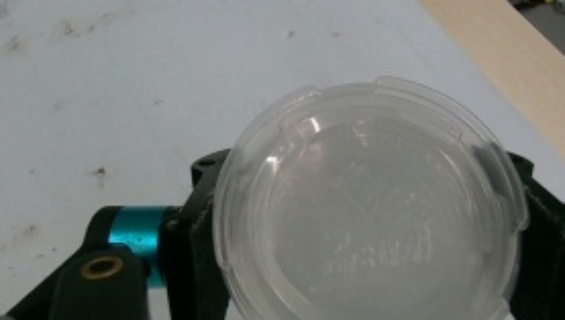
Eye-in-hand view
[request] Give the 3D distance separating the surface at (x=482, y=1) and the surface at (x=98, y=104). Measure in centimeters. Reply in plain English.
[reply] About 29.4 cm apart.
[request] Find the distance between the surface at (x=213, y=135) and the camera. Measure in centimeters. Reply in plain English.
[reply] Estimated at 28.7 cm.
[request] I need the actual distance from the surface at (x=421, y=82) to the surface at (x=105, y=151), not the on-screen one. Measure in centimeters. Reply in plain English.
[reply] Looks like 21.0 cm.
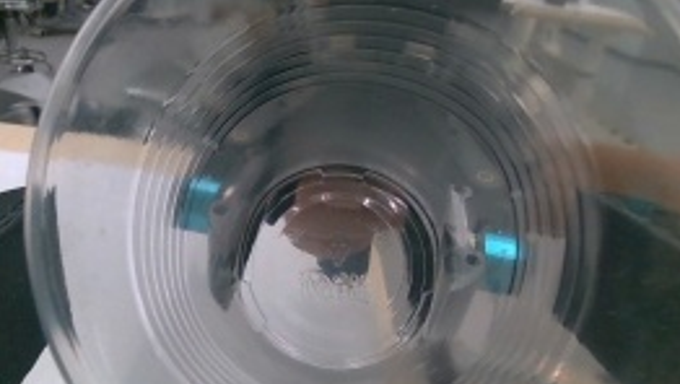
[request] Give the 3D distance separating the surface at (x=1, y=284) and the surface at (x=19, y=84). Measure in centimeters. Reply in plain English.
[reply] About 239.8 cm apart.
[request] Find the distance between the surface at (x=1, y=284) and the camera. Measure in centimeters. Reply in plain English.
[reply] Estimated at 7.3 cm.
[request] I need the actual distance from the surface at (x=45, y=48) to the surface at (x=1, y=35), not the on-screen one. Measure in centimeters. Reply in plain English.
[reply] Looks like 25.9 cm.
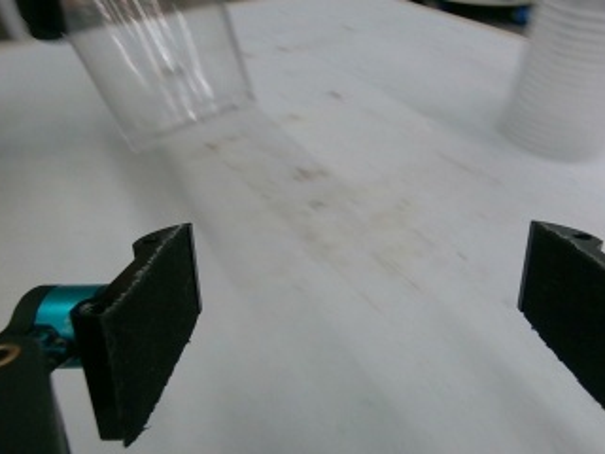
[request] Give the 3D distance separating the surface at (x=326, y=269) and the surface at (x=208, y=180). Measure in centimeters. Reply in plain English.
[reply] About 10.3 cm apart.
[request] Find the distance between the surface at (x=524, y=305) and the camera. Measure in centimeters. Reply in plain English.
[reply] Estimated at 9.5 cm.
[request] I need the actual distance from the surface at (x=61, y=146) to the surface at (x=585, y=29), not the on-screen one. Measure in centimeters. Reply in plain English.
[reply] Looks like 33.6 cm.
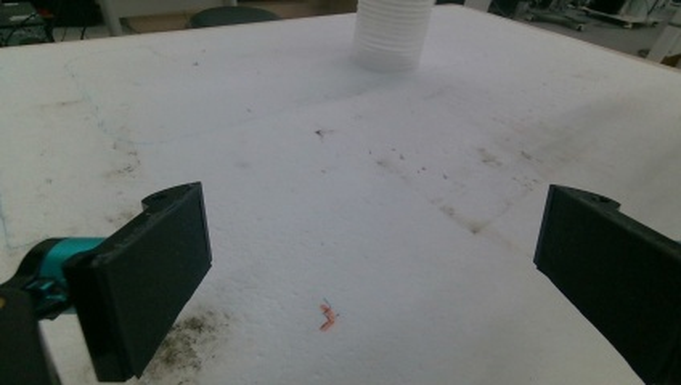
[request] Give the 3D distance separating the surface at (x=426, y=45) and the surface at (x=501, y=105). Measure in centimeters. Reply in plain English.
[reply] About 15.7 cm apart.
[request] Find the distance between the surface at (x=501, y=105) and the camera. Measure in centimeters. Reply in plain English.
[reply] Estimated at 31.2 cm.
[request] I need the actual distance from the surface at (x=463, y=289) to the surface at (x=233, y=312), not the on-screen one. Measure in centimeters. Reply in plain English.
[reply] Looks like 9.7 cm.
